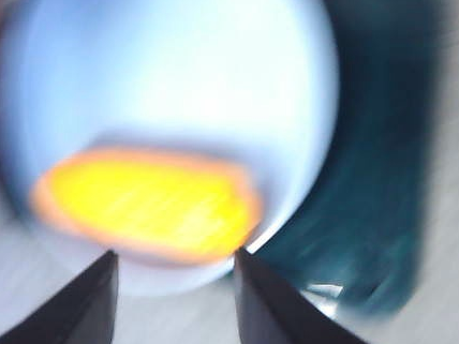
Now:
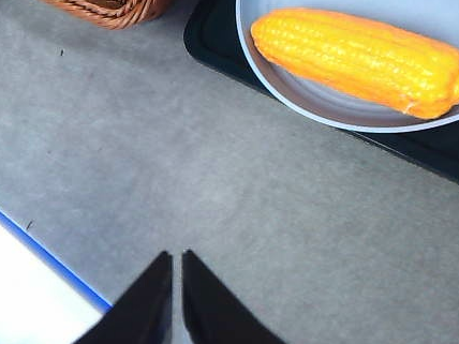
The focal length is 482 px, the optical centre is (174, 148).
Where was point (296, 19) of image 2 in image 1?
[80, 167]
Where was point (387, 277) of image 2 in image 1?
out of view
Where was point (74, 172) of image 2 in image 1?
out of view
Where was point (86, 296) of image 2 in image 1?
out of view
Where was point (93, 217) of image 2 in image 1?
out of view
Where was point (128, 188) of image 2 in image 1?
out of view
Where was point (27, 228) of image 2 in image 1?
out of view
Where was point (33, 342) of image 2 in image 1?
out of view
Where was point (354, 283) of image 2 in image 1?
out of view
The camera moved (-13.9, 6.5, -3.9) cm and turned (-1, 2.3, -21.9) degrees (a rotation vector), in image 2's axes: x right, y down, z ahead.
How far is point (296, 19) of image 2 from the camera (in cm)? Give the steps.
In image 1: (80, 167)
Lens distortion: small
Without the rotation = (80, 167) rotated by (1, -2.3, 21.9) degrees = (61, 118)
Shift in x = 61 − 296 = -235 px
Pixels from centre = 61 − 174 = -113 px
Depth = (focal length × move right − pixels from centre × move ahead) / shift = (482 × (-13.9) − (-113) × (-3.9)) / (-235) = (-6699.8 − 440.7) / (-235) = -7140.5 / (-235) = 30.4 cm
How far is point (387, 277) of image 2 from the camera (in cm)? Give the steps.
In image 1: out of view, so can't triangulate
Depth by eye ≈ 28.7 cm
